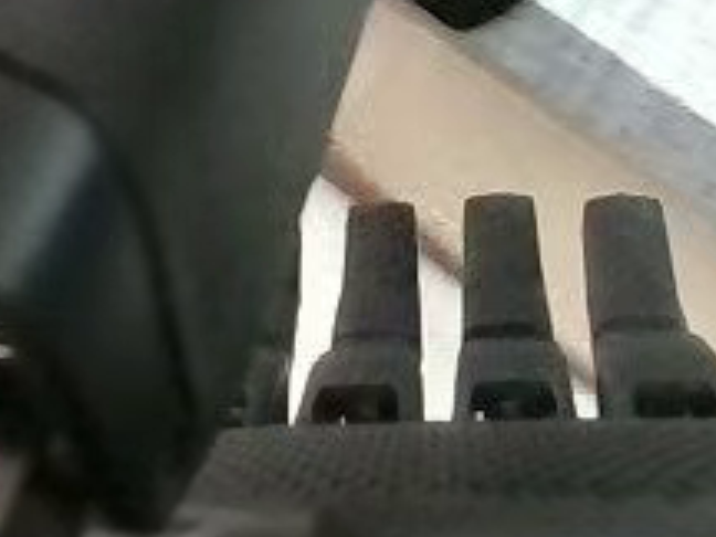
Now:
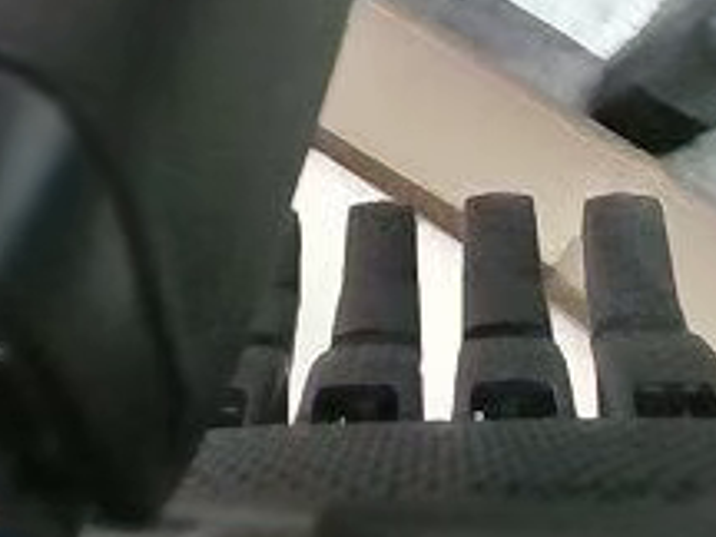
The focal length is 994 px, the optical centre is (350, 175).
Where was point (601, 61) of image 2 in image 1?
out of view
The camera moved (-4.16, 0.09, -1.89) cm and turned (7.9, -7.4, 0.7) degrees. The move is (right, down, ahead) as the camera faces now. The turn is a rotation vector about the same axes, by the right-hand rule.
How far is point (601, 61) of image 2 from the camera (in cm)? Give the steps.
Same point in image 1: out of view, so can't triangulate
Depth: about 67.5 cm
